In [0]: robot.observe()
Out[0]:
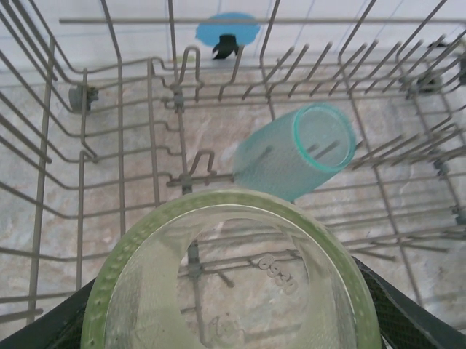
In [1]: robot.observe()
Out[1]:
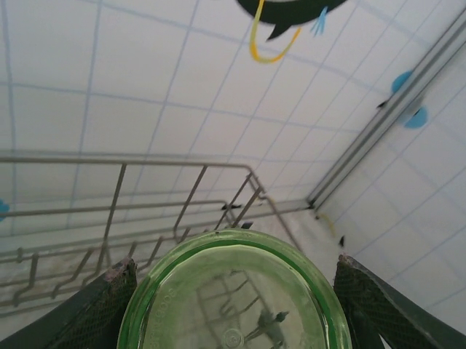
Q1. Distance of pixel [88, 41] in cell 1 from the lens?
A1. 246 millimeters

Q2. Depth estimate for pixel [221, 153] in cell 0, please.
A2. 354 millimeters

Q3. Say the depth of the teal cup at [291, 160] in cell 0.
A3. 208 millimeters

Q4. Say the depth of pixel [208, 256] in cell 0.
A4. 306 millimeters

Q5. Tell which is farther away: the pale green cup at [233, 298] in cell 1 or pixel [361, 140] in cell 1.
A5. pixel [361, 140] in cell 1

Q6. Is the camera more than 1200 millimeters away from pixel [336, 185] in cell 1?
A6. no

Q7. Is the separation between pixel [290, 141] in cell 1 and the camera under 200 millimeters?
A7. no

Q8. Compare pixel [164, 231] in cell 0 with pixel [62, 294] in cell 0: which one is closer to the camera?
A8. pixel [164, 231] in cell 0

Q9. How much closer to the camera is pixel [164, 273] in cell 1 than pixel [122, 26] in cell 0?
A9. 274 millimeters

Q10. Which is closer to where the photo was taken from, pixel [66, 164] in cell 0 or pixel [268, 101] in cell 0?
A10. pixel [66, 164] in cell 0

